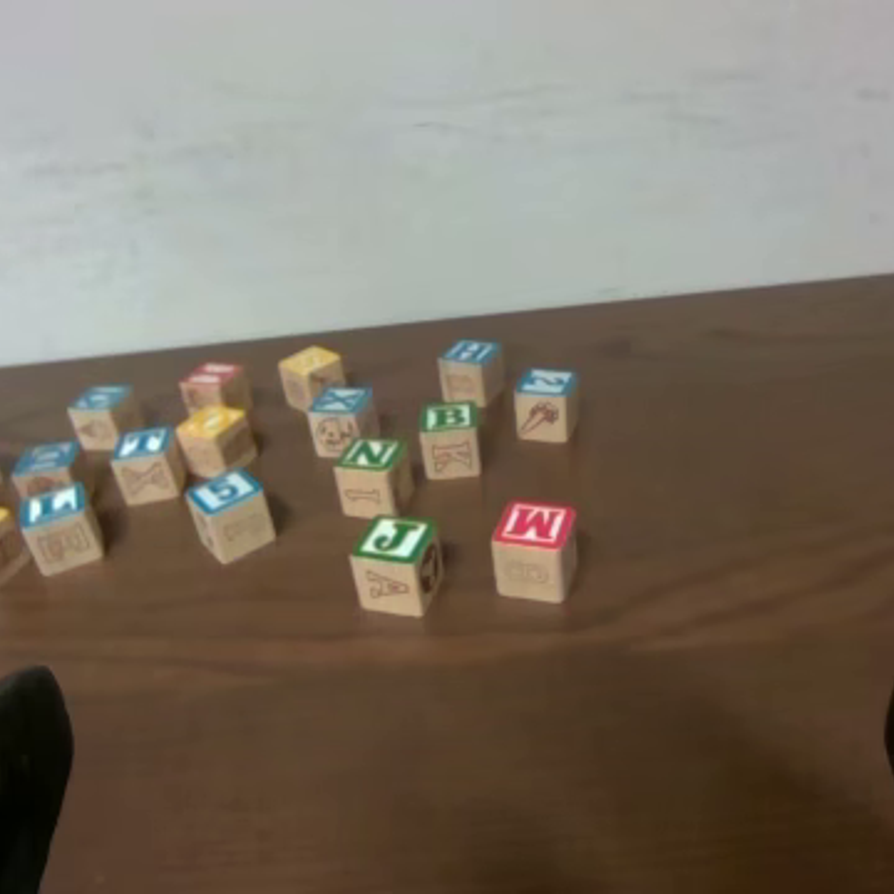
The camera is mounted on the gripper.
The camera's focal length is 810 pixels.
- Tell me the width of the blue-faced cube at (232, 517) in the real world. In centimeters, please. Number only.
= 3.3
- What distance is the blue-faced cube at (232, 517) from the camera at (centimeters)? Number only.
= 38.0
